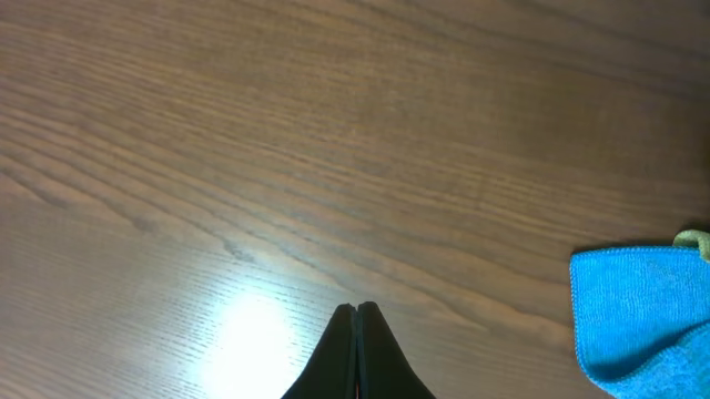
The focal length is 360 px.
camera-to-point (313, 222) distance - 11 in
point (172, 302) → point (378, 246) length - 7 in
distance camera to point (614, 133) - 10 in
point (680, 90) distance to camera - 10 in
